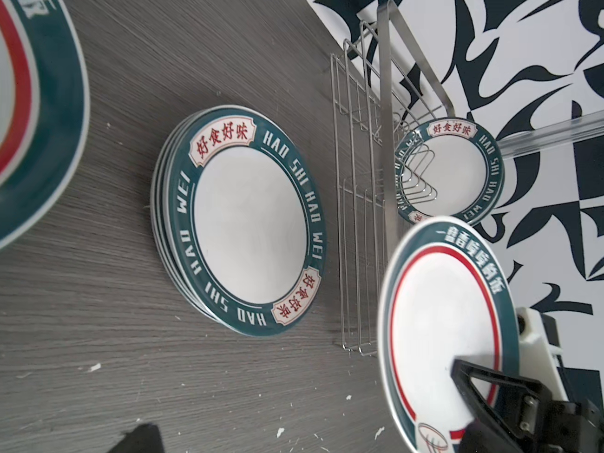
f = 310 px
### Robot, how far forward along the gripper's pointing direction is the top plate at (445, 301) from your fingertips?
16.0 cm.

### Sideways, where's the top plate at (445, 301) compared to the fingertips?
Right by 12.0 cm.

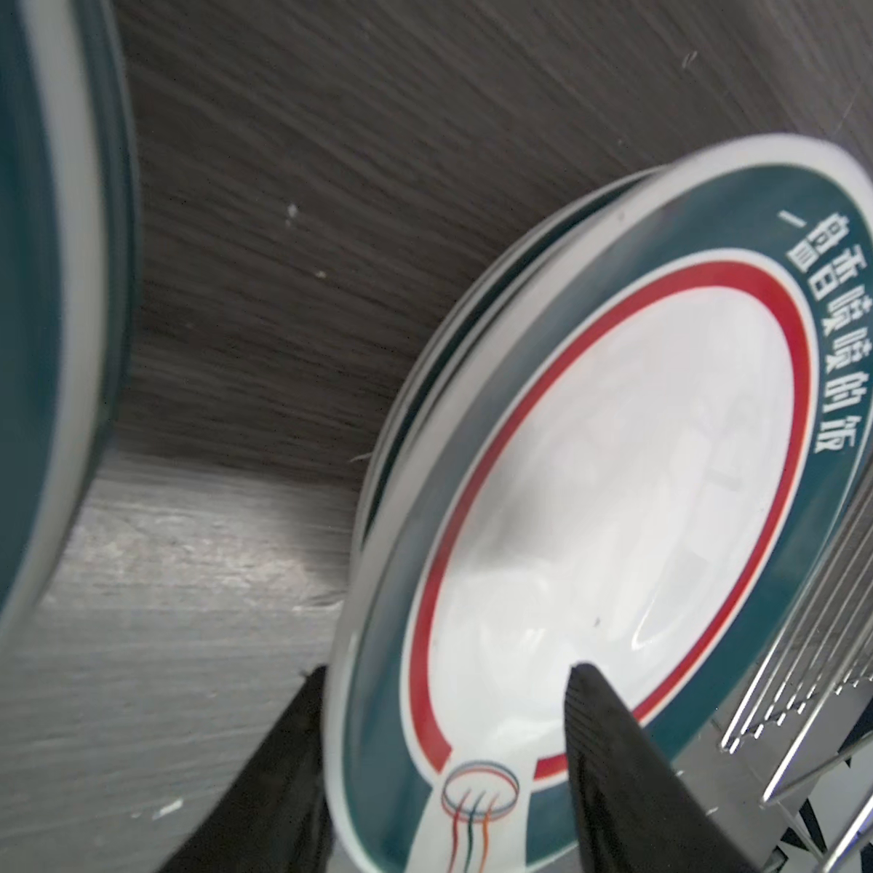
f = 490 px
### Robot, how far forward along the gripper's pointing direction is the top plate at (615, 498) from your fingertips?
5.2 cm.

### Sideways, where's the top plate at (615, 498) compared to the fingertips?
Right by 4.8 cm.

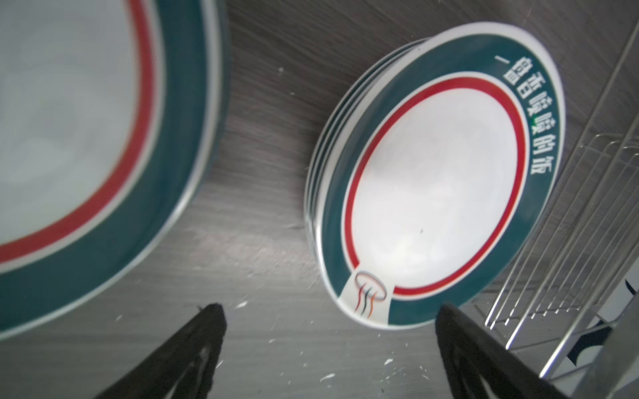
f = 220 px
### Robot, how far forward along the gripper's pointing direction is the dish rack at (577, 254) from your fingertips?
19.4 cm.

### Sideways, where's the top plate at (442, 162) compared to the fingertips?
Right by 7.6 cm.

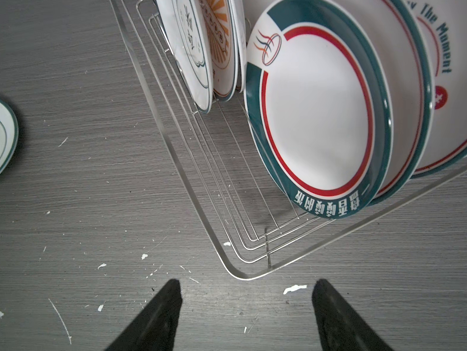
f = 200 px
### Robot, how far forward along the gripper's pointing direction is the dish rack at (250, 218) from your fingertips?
17.7 cm.

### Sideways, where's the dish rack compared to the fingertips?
Right by 0.6 cm.

